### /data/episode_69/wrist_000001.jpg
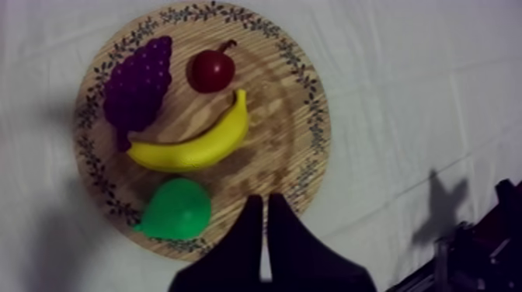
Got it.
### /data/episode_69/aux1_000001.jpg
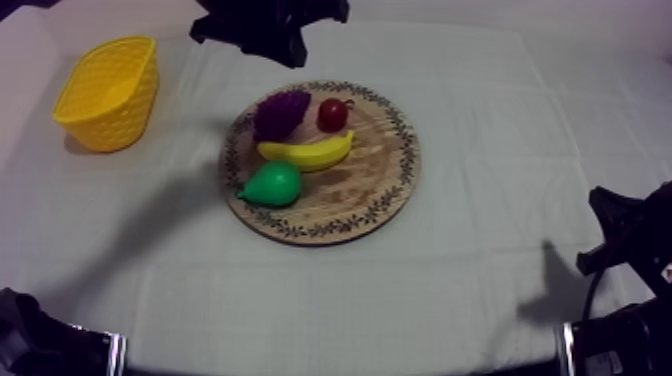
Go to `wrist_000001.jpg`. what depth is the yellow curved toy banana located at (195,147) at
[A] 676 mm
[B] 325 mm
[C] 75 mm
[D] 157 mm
B
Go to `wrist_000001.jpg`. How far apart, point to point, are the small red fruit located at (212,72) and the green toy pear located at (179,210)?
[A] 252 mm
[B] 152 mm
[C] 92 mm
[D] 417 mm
B
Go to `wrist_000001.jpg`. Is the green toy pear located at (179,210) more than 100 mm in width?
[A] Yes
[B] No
B
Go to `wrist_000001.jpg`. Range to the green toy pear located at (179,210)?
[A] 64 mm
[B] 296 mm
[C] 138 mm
B
